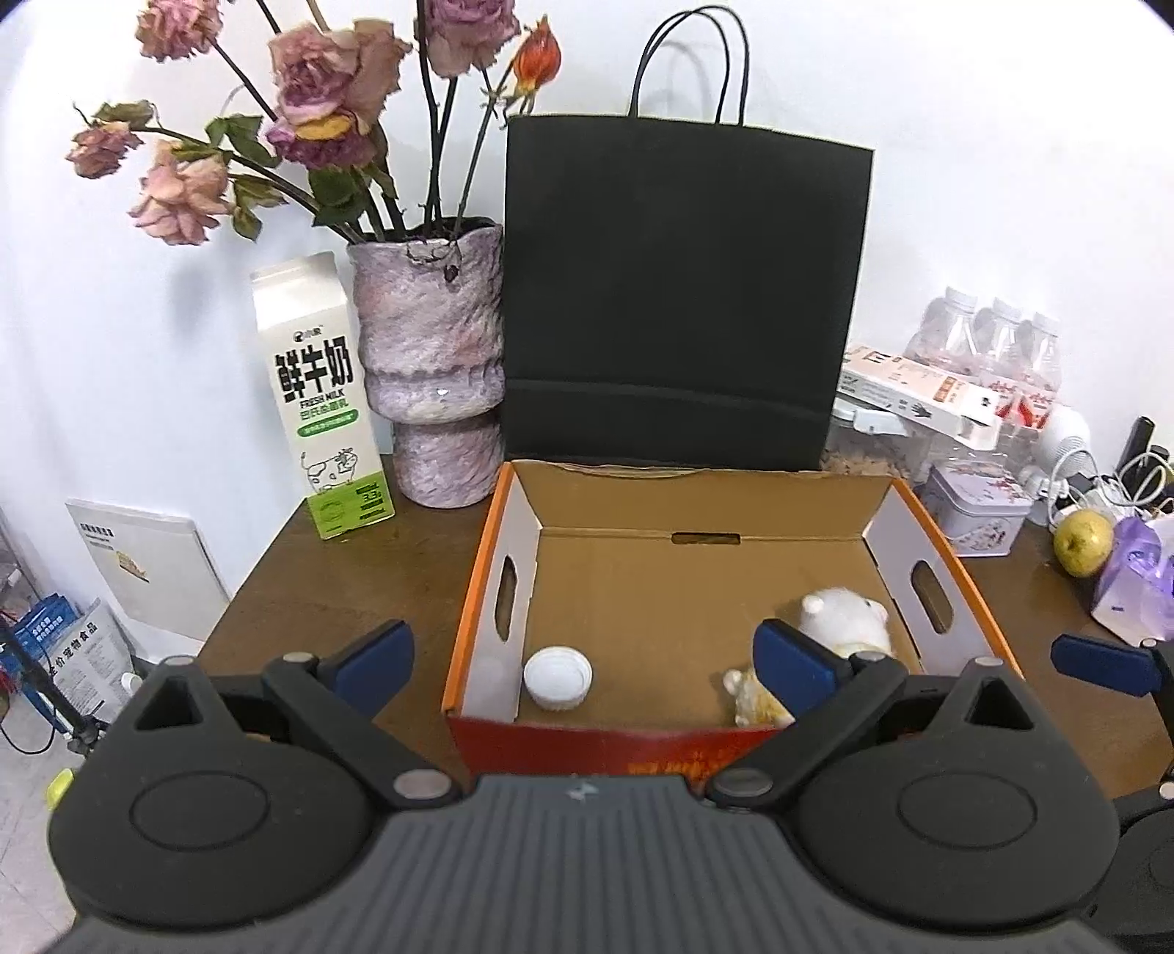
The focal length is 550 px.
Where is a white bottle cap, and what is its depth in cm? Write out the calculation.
Location: (556, 677)
Endpoints: (523, 678), (591, 678)
Apparent size = 591 − 523 = 68 px
Physical size ≈ 4.1 cm
Distance = focal length × physical size ÷ apparent size = 550 × 4.1 ÷ 68 = 33.2 cm
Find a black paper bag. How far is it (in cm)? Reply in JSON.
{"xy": [679, 282], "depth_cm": 35.6}
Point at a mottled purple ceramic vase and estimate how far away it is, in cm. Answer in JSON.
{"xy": [430, 336], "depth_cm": 38.0}
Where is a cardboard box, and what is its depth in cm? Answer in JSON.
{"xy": [650, 571], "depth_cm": 42.0}
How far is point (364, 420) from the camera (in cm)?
41.2
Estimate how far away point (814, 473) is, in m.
0.414
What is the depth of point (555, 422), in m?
0.425
